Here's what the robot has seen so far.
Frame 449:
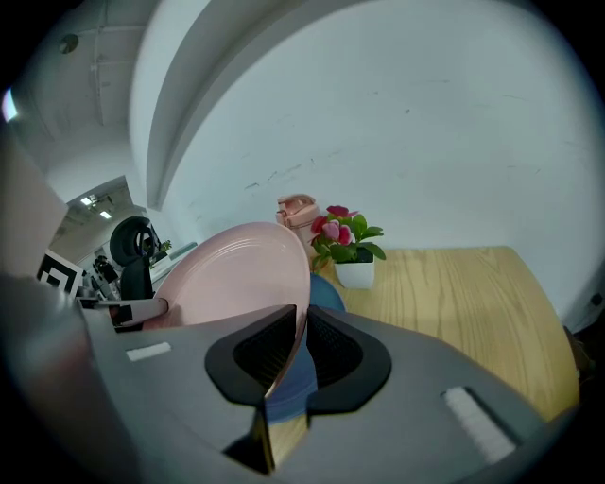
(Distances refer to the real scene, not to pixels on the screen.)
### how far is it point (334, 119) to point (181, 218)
around 142 centimetres

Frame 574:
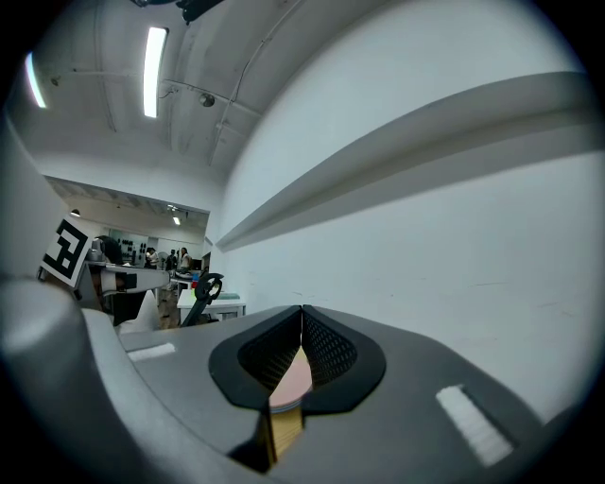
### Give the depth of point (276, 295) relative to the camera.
around 84 centimetres

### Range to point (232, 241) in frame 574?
around 202 centimetres

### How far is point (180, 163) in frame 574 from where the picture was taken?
around 232 centimetres

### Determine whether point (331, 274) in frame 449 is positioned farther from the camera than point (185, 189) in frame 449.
no

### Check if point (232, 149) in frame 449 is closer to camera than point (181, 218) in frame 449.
yes

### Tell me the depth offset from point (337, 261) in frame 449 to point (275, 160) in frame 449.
around 13 centimetres

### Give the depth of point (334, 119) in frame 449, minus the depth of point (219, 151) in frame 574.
-212 centimetres

